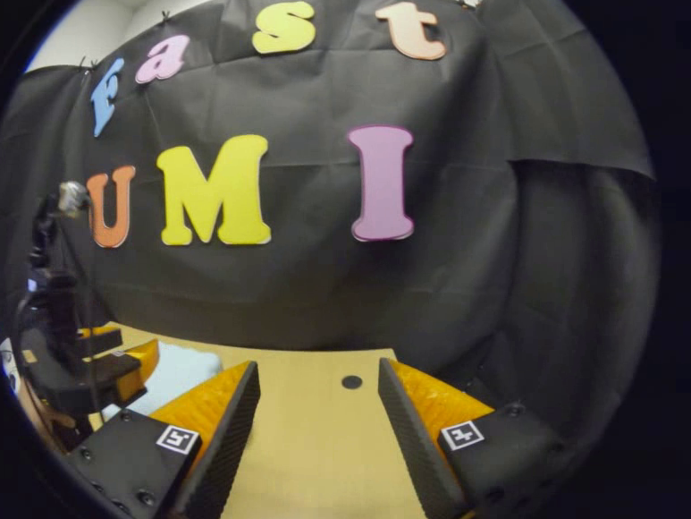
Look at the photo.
please estimate depth for the surface at (480, 374)
Answer in centimetres.
About 97 cm.
Which is further off, the surface at (368, 327) or the surface at (275, 179)?
The surface at (368, 327).
Work out how far the surface at (480, 374) is from the surface at (294, 99). Answer in centimetres.
About 121 cm.
From where the camera is, is the surface at (450, 297) the more distant one compared to the surface at (325, 63)? Write 1 for yes and 0 for no.
1
At what distance from the camera does the surface at (358, 237) appear? Answer in centimetres.
About 74 cm.
What's the as-the-crow-flies distance from the surface at (275, 179) to the surface at (325, 63)? Answer in centimetres.
About 40 cm.
